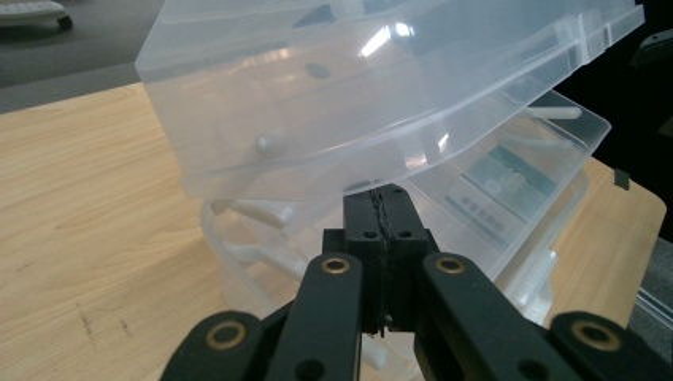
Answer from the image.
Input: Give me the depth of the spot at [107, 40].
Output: 148.0 cm.
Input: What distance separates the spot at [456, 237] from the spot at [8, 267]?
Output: 39.0 cm.
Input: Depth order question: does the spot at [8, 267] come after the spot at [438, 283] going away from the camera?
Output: Yes.
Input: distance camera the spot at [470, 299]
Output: 6.1 cm.
